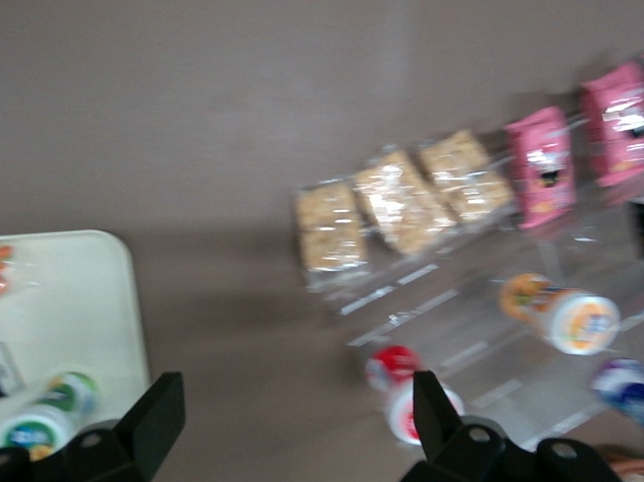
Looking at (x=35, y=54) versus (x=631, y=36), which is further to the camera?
(x=631, y=36)

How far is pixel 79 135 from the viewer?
1.301 ft

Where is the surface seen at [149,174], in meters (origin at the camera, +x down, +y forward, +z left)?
(-0.071, 0.414, 0.182)

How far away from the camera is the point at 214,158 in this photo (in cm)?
42.2

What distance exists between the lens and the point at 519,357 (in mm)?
531

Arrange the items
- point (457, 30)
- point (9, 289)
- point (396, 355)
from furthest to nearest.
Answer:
1. point (457, 30)
2. point (9, 289)
3. point (396, 355)

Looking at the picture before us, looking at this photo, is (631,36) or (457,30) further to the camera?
(631,36)

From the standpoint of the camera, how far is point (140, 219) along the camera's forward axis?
1.377 ft

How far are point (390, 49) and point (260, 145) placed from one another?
181mm

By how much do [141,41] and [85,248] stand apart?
0.724ft

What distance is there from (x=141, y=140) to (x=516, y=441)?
63.2 centimetres

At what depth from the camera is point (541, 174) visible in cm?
41.6

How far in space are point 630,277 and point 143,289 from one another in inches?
25.10

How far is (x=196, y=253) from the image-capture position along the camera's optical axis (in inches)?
17.16

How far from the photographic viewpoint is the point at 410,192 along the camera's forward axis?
424 millimetres

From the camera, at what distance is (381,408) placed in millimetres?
509

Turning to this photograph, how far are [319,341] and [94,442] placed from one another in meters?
0.393

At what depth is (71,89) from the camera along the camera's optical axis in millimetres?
389

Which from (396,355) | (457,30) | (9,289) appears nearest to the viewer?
(396,355)

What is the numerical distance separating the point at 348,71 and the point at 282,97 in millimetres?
79

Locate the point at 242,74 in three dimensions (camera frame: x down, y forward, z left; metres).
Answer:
(-0.176, 0.412, 0.084)

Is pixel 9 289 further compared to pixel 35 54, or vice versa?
pixel 9 289

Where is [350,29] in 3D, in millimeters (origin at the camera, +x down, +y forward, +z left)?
(-230, 422, -31)
